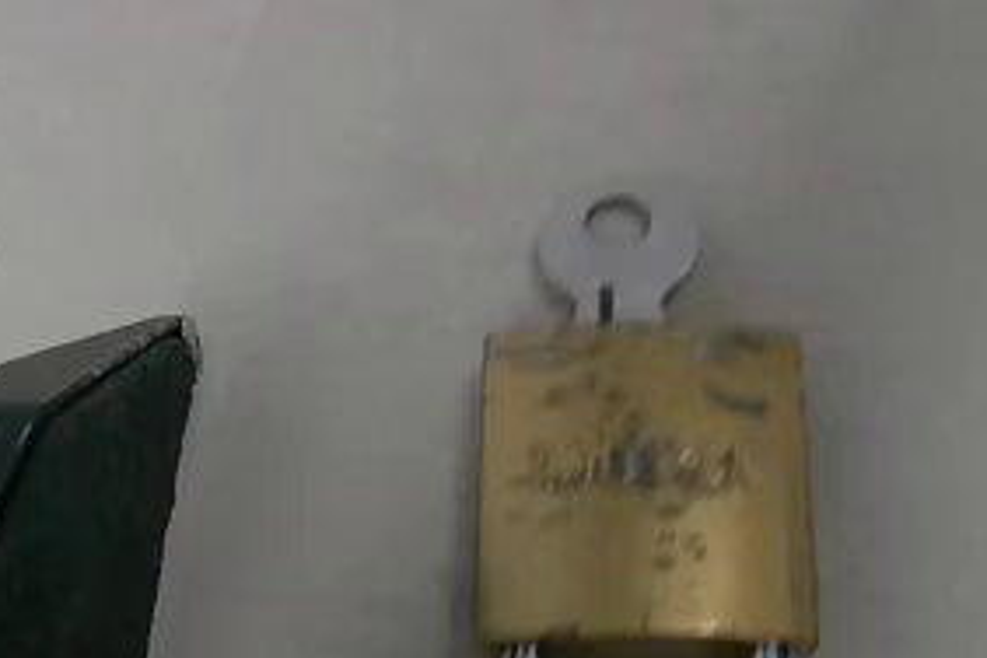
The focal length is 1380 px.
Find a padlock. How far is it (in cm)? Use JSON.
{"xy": [645, 477], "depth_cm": 9.4}
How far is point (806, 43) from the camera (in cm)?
11.8
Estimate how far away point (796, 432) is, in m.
0.096
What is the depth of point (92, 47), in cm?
12.1
